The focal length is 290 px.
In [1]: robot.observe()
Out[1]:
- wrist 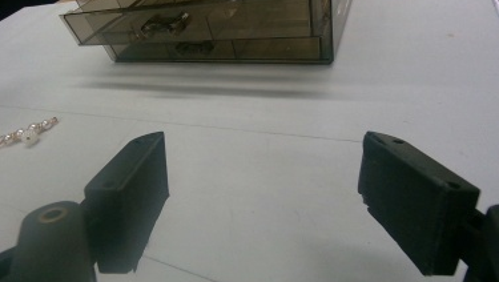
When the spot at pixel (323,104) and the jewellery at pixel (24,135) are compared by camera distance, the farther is the jewellery at pixel (24,135).
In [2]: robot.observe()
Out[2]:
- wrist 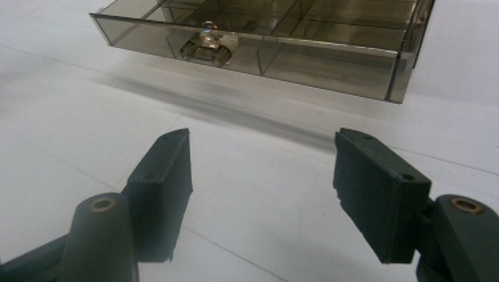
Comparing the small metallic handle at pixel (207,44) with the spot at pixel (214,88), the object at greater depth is the spot at pixel (214,88).
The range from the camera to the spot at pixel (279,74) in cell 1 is 23.0cm.
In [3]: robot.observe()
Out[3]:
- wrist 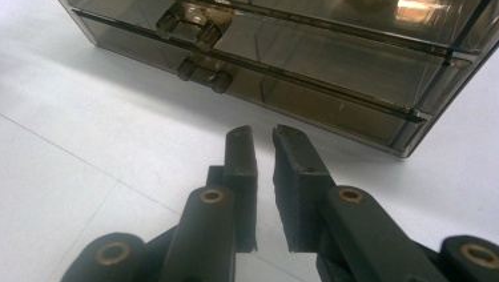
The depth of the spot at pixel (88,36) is 21.8cm.
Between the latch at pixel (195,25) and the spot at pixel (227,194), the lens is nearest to the spot at pixel (227,194).
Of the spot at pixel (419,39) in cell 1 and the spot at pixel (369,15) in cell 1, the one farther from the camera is the spot at pixel (369,15) in cell 1.
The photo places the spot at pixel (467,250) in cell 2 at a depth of 5.3cm.
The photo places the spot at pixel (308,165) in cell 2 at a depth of 16.8cm.
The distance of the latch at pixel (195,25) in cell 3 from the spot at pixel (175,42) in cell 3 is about 2.8cm.
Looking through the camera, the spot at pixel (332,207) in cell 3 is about 6.8cm away.
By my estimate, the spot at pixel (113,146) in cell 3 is 17.8cm from the camera.
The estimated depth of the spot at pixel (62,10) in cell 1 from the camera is 51.9cm.
